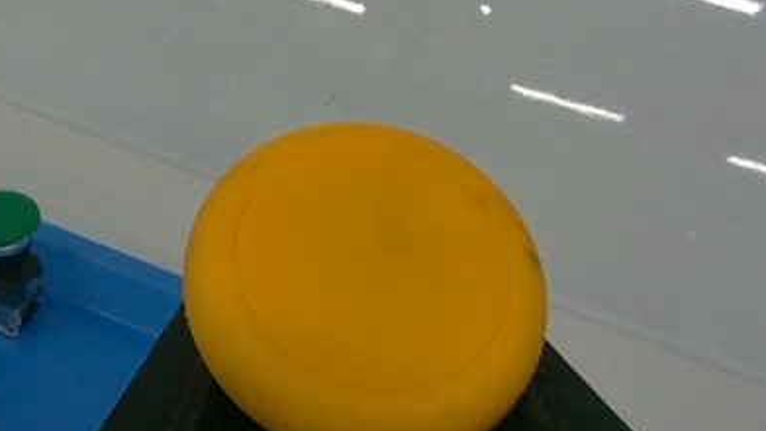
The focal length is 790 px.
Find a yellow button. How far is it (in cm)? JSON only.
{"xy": [363, 277], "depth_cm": 7.3}
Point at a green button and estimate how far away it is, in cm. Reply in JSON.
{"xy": [2, 218], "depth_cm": 39.1}
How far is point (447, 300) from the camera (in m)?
0.073
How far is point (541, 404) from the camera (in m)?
0.074
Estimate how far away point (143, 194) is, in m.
0.548
